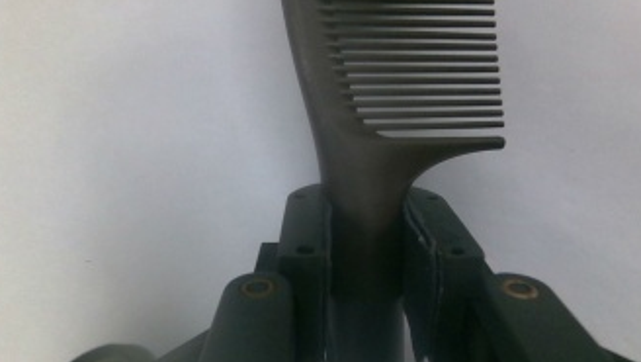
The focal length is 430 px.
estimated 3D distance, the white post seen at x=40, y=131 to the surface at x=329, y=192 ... white post not found
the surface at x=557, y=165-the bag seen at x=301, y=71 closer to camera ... not visible
